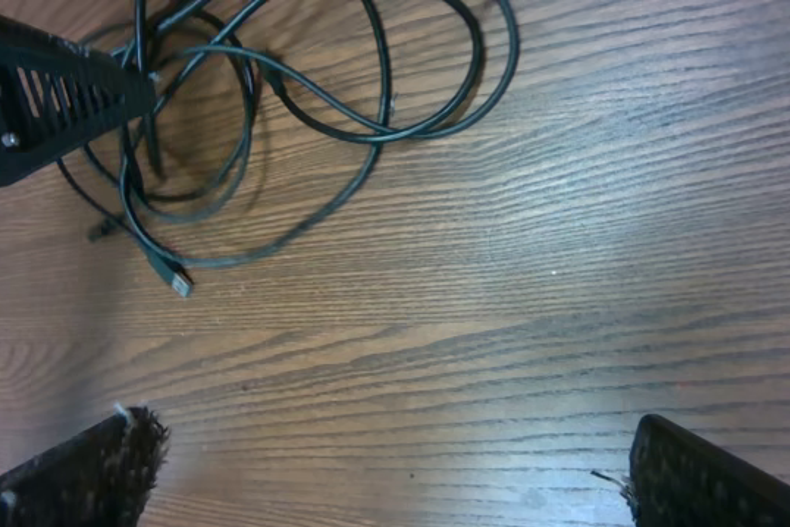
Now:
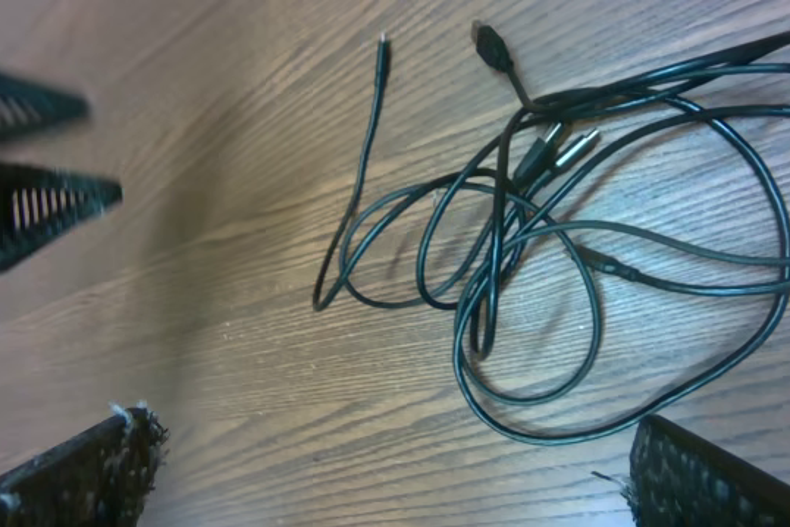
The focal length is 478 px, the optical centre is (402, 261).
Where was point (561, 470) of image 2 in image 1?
[510, 423]
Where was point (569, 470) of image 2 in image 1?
[518, 424]
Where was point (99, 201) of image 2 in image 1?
moved
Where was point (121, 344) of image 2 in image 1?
[23, 243]
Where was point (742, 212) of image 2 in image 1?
[767, 152]
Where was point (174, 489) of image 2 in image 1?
[91, 405]
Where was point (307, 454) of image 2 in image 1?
[235, 382]
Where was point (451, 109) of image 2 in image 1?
out of view
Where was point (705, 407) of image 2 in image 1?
[678, 373]
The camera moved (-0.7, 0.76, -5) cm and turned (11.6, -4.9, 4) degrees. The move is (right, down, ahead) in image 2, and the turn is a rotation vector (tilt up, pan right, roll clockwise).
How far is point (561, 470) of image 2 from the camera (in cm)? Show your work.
Same point in image 1: (510, 423)
Lens distortion: small
With the camera's turn undone = (510, 423) rotated by (-11.6, 4.9, -4) degrees = (583, 536)
Shift in y = 536 - 470 = 66 px
Pixels from centre = 536 - 261 = 275 px
Depth = (focal length * move down - pixels from centre * move ahead) / shift = (478 * 0.76 - 275 * (-5)) / 66 = (363.28 - (-1375)) / 66 = 1738.28 / 66 = 26.3 cm
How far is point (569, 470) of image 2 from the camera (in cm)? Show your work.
Same point in image 1: (518, 424)
Lens distortion: small
With the camera's turn undone = (518, 424) rotated by (-11.6, 4.9, -4) degrees = (592, 537)
Shift in y = 537 - 470 = 67 px
Pixels from centre = 537 - 261 = 276 px
Depth = (focal length * move down - pixels from centre * move ahead) / shift = (478 * 0.76 - 276 * (-5)) / 67 = (363.28 - (-1380)) / 67 = 1743.28 / 67 = 26.0 cm
